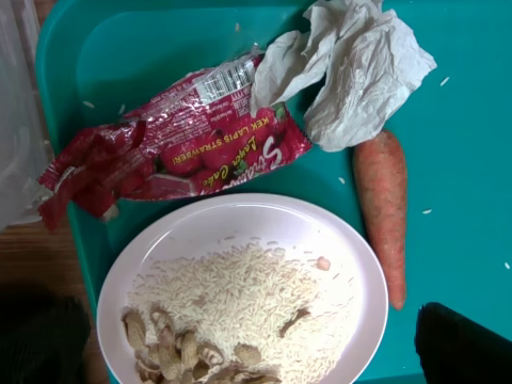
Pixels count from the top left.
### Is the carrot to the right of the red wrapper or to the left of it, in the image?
right

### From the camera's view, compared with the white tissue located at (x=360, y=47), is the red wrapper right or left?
left

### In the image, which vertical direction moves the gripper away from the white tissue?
down

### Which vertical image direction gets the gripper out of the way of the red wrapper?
down

